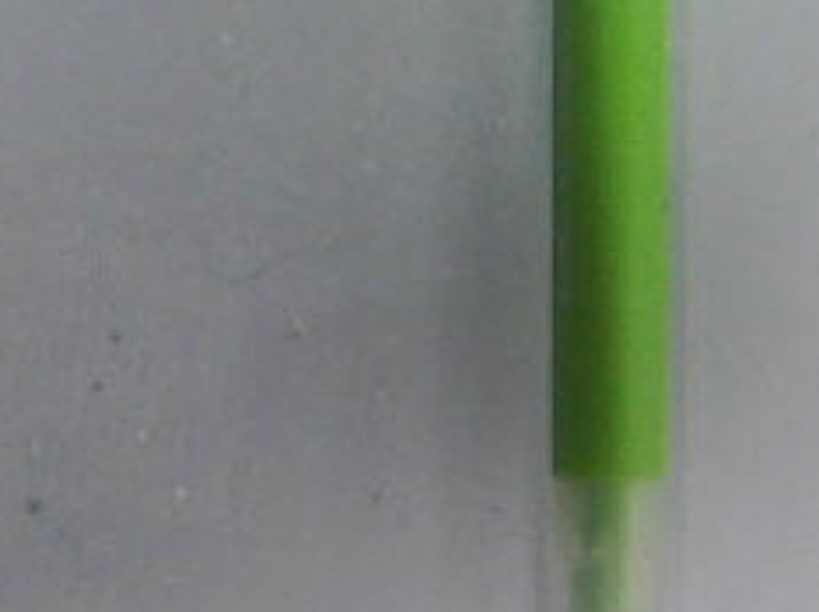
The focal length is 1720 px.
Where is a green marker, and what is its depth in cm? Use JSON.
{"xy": [610, 190], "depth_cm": 24.2}
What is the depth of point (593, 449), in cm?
24.3
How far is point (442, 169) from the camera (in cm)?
24.5
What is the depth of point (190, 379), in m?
0.242
